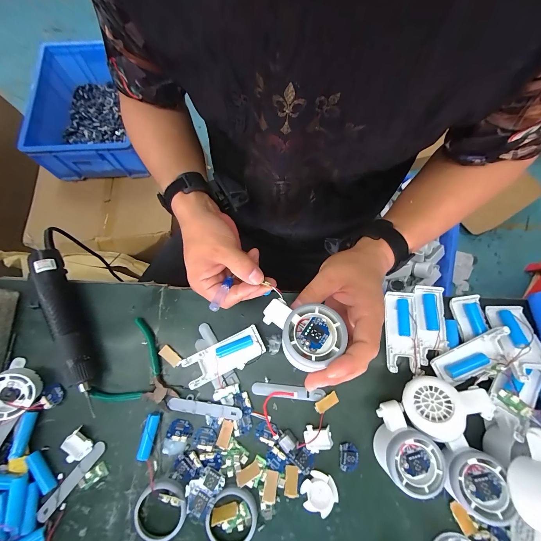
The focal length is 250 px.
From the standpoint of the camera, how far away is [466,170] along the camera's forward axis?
0.297 m

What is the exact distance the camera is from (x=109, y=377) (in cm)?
33.7

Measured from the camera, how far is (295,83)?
7.72 inches

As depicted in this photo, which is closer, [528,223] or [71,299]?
[71,299]

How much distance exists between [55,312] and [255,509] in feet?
1.135

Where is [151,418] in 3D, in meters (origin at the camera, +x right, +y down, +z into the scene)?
(-0.148, 0.184, 0.311)

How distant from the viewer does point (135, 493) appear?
0.977ft

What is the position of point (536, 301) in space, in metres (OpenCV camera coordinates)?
(0.352, 0.041, 0.332)

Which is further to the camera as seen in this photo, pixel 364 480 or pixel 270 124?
pixel 364 480

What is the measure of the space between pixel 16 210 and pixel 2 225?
0.309 feet

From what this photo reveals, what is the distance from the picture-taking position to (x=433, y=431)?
0.873 ft

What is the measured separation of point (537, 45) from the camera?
0.525ft

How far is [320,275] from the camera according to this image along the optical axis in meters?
0.268

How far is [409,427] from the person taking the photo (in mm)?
287

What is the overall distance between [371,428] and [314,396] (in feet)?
0.260

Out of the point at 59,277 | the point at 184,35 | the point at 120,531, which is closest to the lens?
the point at 184,35

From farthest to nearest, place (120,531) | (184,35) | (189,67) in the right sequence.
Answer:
1. (120,531)
2. (189,67)
3. (184,35)

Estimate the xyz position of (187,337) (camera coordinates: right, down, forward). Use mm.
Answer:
(-116, 94, 348)

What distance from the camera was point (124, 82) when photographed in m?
0.325

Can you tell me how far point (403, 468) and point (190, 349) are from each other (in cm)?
28.1

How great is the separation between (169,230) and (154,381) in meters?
0.507

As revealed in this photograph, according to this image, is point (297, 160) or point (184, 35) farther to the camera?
point (297, 160)

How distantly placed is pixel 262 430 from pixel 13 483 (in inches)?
11.31
